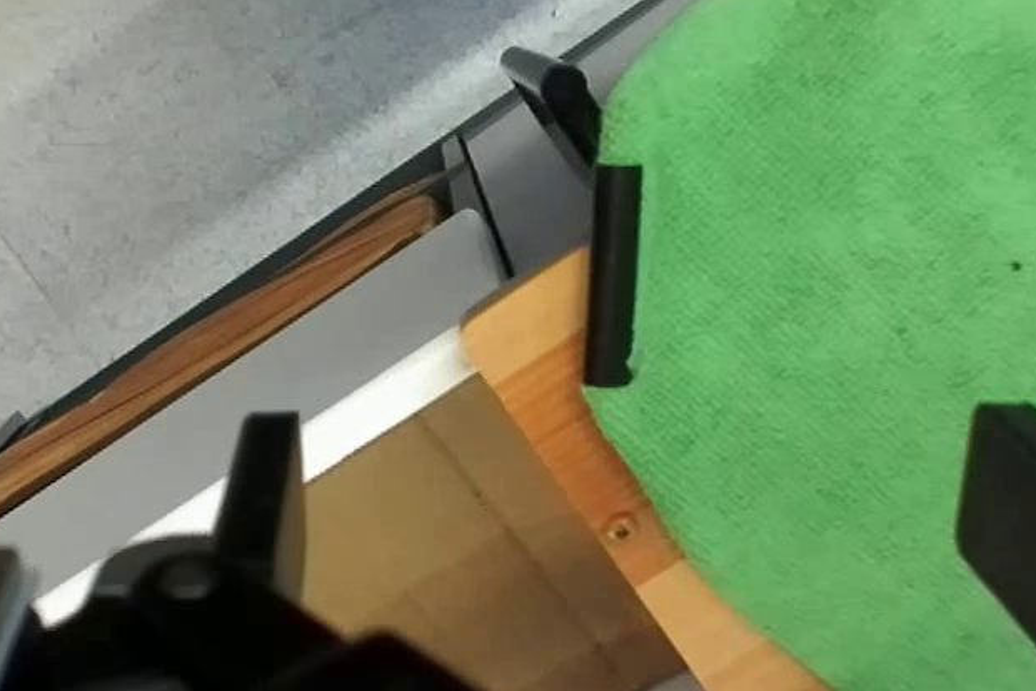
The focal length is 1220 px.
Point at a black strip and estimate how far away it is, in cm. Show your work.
Location: (614, 222)
Edge pixels: (607, 387), (617, 165)
Size in the image = √((617 - 607)² + (387 - 165)²) = 222 px
Physical size ≈ 4.5 cm
Depth = focal length × physical size / size in the image = 1220 × 4.5 / 222 = 24.7 cm
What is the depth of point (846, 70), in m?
0.244
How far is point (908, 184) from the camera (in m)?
0.245
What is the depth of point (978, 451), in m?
0.158
